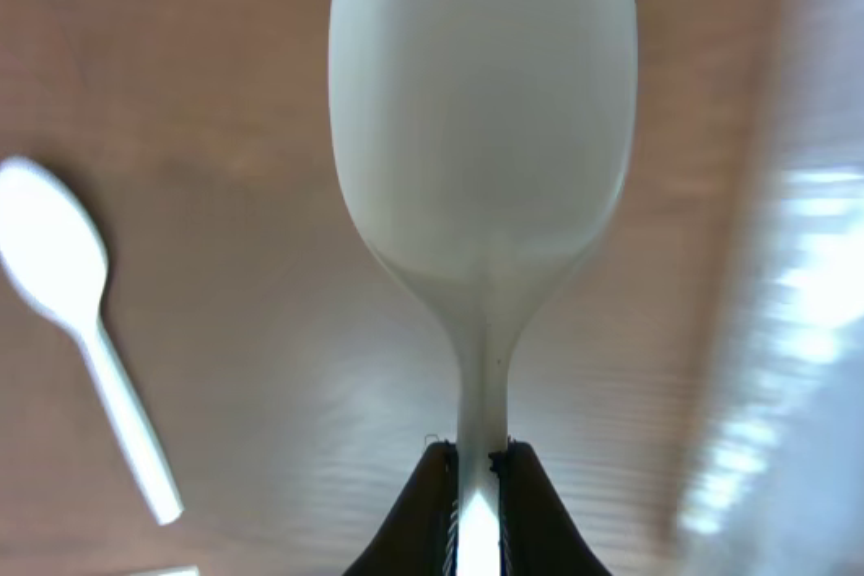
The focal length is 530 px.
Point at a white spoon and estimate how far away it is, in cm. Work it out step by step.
Location: (48, 240)
Edges: (5, 160), (181, 512)
Span in the image = √((181 − 5)² + (512 − 160)²) = 394 px
True span ≈ 18.6 cm
Depth = focal length × true span ÷ span in the image = 530 × 18.6 ÷ 394 = 25.0 cm
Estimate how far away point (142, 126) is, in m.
0.24
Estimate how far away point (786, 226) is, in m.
0.26
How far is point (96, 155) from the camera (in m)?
0.24
